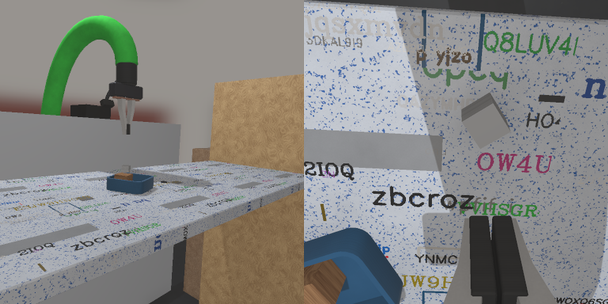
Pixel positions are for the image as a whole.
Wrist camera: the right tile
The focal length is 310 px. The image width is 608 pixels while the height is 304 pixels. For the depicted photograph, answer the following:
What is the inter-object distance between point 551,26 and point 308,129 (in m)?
0.21

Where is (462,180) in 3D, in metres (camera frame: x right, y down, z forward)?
(0.006, 0.026, 0.277)

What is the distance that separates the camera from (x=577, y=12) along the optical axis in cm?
103.4

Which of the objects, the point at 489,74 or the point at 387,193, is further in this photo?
the point at 387,193

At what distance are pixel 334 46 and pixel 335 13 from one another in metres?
0.02

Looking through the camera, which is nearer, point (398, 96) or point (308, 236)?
point (398, 96)

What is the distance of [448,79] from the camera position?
23.5 centimetres

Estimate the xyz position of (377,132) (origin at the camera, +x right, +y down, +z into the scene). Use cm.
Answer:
(-6.5, -1.7, 25.6)

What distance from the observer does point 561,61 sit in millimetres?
228

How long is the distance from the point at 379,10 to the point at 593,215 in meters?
0.26

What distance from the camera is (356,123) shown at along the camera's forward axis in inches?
9.94

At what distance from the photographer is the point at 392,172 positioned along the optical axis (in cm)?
27.4

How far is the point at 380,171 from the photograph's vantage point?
0.27m

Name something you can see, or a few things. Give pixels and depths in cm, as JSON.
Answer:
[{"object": "tray", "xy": [355, 277], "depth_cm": 33.3}, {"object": "cube", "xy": [484, 121], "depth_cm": 22.2}, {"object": "block", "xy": [314, 284], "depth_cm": 28.6}]

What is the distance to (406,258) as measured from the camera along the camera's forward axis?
0.32 m

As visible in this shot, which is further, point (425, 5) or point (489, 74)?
point (425, 5)

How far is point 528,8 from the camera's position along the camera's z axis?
1.03 m

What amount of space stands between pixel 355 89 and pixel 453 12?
94 mm
